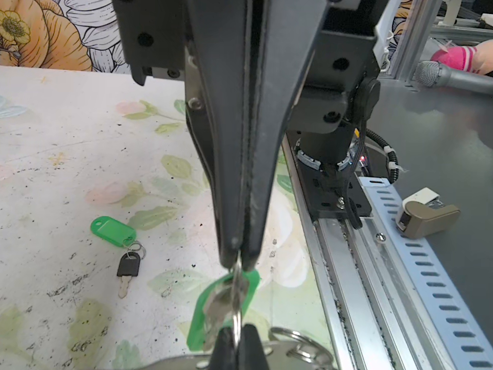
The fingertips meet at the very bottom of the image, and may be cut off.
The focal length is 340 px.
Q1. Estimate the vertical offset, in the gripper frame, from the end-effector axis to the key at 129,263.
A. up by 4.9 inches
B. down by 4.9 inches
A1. B.

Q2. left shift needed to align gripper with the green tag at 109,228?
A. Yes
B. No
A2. A.

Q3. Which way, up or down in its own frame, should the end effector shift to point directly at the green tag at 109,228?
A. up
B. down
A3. B.

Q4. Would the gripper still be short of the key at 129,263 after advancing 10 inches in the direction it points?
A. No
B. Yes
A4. A.

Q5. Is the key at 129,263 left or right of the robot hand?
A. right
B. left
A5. B.

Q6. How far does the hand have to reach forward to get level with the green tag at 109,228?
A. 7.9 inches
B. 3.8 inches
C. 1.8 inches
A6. A.

